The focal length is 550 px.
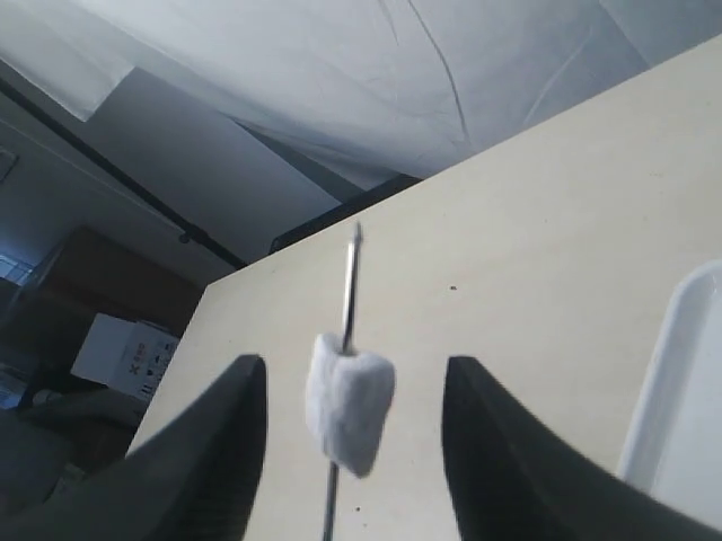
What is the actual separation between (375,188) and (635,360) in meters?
0.970

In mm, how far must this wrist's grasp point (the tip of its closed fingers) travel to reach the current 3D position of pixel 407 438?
379

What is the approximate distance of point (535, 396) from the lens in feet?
1.323

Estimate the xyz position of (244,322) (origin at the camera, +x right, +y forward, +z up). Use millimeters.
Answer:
(-185, 894, -121)

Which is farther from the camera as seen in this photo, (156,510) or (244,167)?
(244,167)

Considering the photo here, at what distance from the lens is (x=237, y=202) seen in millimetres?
1562

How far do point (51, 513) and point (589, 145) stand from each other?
52.7 cm

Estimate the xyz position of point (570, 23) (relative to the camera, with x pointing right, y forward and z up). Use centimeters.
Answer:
(24.1, 64.0, 25.7)

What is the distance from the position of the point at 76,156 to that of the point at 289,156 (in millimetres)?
773

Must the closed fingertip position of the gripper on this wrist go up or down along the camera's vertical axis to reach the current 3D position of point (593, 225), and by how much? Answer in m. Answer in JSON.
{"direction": "up", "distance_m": 0.050}

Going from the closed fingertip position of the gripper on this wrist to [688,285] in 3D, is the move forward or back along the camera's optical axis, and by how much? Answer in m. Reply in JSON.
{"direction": "forward", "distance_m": 0.231}

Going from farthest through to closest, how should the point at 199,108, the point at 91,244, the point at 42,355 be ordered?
the point at 42,355 → the point at 91,244 → the point at 199,108

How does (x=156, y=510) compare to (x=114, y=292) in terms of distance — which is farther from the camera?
(x=114, y=292)

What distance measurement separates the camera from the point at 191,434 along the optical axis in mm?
83

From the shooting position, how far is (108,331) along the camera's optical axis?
177.9 centimetres

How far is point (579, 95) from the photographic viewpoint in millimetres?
725

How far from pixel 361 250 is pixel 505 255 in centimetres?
25.3

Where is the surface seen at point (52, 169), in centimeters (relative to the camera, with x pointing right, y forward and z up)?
(-97.9, 179.0, 25.0)

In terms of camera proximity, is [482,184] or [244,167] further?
[244,167]

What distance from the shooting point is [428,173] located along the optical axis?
0.957 meters

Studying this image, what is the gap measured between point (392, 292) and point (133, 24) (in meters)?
0.574

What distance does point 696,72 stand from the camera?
463 mm

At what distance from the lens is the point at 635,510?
0.066 meters

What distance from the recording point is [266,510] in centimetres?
56.6

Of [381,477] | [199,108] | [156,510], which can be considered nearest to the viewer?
[156,510]

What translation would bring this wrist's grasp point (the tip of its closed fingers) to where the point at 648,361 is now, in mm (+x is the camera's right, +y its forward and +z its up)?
(184, 235, -40)

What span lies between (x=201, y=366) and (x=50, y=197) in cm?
137.1
